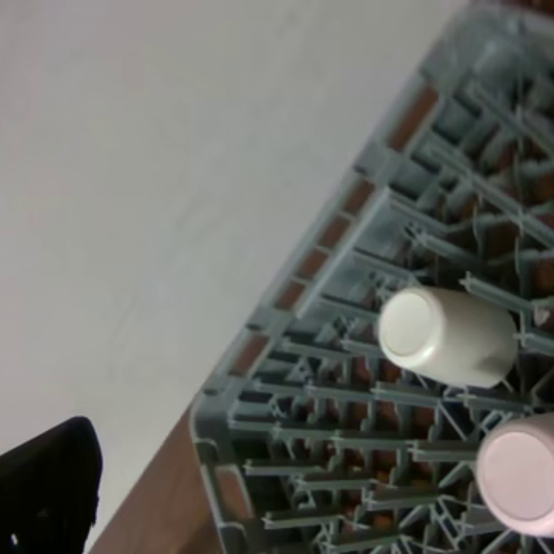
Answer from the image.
the pink cup at (x=533, y=483) left or right of hand: right
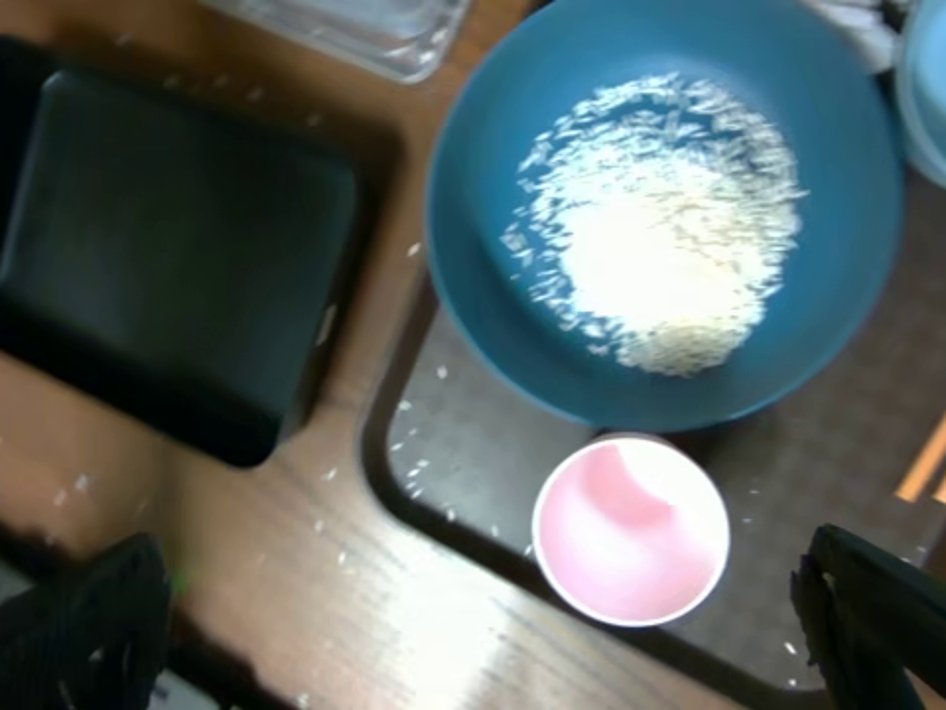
the dark-blue bowl at (x=757, y=46) left or right of hand: right
